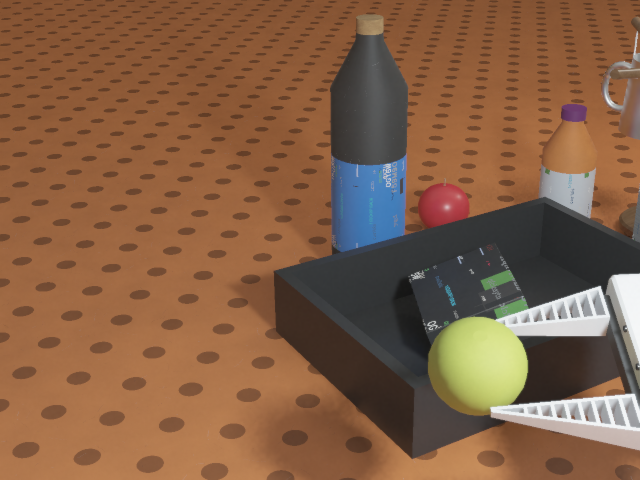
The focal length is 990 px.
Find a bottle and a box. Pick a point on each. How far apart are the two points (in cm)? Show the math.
Bottle: at (368, 142), depth ≈ 109.8 cm
Box: at (466, 290), depth ≈ 102.9 cm
Offset across the image ≈ 18.9 cm
Depth offset = 109.8 − 102.9 = 6.9 cm
Straight-line distance = √(offset across the image² + depth offset²) = √(18.9² + 6.9²) = 20.1 cm
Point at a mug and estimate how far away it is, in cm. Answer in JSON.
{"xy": [631, 99], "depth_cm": 132.9}
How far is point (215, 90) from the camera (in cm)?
190.2
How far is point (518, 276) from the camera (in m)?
1.190
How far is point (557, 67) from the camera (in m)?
2.013
